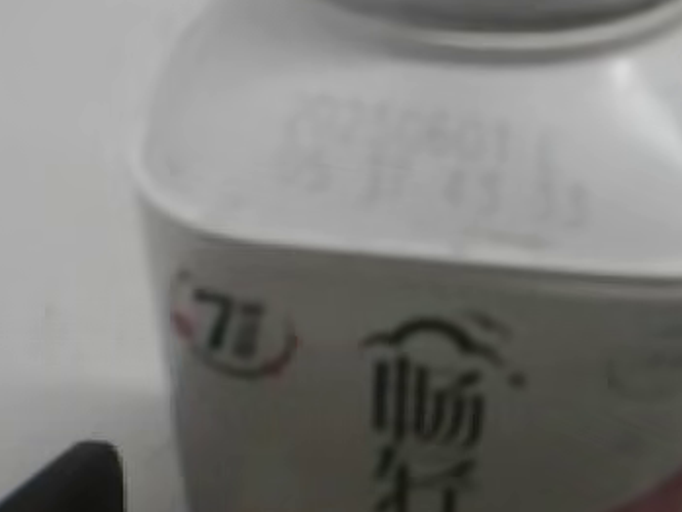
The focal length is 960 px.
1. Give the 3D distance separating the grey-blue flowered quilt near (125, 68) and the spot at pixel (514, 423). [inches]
I can't find the grey-blue flowered quilt in this picture.
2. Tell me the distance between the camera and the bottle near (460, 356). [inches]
Looks like 2.9 in.
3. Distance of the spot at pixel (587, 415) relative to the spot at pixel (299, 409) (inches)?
Looks like 0.9 in.
